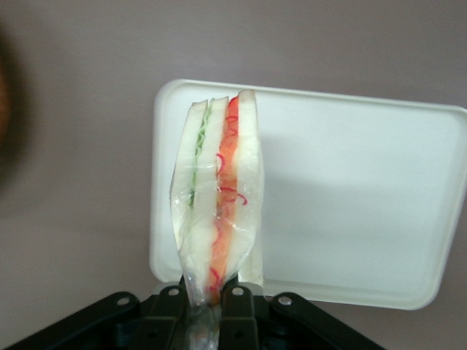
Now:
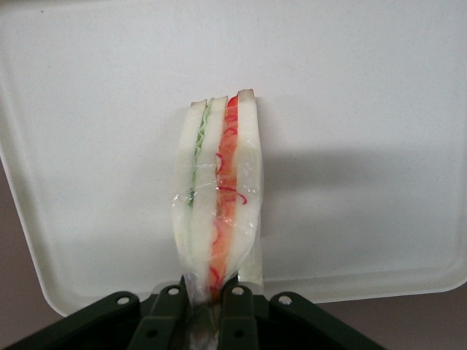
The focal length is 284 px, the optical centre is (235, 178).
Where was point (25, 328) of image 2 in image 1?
[128, 282]
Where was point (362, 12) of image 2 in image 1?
[393, 132]
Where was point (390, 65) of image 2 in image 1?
[403, 165]
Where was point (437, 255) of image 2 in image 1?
[410, 286]
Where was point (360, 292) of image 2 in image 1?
[357, 300]
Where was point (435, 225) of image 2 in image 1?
[412, 266]
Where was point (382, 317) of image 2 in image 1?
[368, 321]
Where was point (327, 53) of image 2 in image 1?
[368, 150]
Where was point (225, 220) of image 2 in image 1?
moved
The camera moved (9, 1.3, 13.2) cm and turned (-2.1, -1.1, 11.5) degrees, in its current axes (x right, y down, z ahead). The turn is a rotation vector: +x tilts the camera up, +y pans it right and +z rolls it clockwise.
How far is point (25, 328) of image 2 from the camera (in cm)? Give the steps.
Same point in image 1: (128, 282)
Lens distortion: small
Without the rotation = (128, 282) rotated by (2.1, 1.1, -11.5) degrees = (157, 288)
Parallax in x = 157 − 25 = 132 px
Pixels from centre = 157 − 235 = -78 px
Depth = (focal length × move right − pixels from centre × move ahead) ÷ parallax = (284 × 9 − (-78) × 13.2) ÷ 132 = (2556 − (-1029.6)) ÷ 132 = 3585.6 ÷ 132 = 27.2 cm
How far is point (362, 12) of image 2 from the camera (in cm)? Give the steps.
Same point in image 1: (393, 132)
Lens distortion: small
Without the rotation = (393, 132) rotated by (2.1, 1.1, -11.5) degrees = (388, 89)
Parallax in y = 89 − 12 = 77 px
Pixels from centre = 89 − 178 = -89 px
Depth = (focal length × move down − pixels from centre × move ahead) ÷ parallax = (284 × 1.3 − (-89) × 13.2) ÷ 77 = (369.2 − (-1174.8)) ÷ 77 = 1544 ÷ 77 = 20.1 cm
